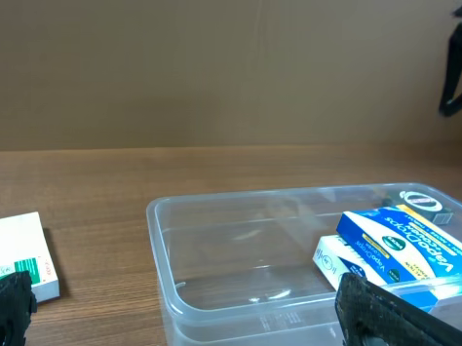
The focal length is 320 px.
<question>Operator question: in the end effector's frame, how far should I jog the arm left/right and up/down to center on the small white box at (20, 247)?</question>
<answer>Left 169 mm, down 133 mm</answer>
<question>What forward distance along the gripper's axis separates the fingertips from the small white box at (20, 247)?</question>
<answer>184 mm</answer>
